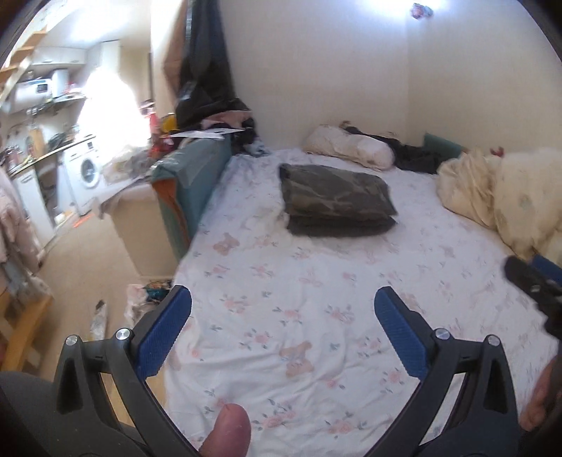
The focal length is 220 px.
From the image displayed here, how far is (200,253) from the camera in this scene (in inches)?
17.63

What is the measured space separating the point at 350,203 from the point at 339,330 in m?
0.314

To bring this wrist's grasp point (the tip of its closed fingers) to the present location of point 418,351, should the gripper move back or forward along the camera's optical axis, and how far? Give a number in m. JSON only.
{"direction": "back", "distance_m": 0.072}

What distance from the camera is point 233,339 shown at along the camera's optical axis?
0.279m

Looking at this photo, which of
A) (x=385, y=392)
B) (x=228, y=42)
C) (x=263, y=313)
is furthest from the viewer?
(x=228, y=42)

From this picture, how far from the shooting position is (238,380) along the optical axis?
21.9cm

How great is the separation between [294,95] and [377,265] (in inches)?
54.23

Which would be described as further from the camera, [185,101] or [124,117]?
[124,117]

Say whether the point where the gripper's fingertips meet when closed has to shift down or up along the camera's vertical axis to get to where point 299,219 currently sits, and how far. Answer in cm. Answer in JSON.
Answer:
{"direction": "up", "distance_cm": 4.8}

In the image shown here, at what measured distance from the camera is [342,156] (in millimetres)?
1222

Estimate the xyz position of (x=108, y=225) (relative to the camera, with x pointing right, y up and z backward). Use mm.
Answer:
(-1503, -8, -1439)

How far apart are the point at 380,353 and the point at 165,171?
0.496 meters

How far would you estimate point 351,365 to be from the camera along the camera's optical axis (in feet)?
0.804

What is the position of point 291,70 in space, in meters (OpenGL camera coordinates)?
(0.076, 1.092, -1.255)

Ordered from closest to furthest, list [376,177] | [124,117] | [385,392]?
[385,392]
[376,177]
[124,117]

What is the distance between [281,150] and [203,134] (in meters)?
0.826

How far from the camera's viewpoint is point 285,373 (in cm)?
23.7

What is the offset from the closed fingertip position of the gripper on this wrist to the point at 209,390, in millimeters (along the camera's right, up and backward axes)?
(-88, -169, -67)

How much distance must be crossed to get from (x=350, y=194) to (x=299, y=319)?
34.6 centimetres

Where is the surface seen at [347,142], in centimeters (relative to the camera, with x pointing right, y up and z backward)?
(42.0, 52.0, -125.2)

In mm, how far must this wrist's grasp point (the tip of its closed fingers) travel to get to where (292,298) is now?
249

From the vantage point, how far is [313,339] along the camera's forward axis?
28.8 cm

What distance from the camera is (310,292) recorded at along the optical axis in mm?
375

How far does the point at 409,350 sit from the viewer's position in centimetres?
6.5

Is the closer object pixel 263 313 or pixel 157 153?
pixel 263 313

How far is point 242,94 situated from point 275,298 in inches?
56.13

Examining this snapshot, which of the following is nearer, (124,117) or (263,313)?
(263,313)
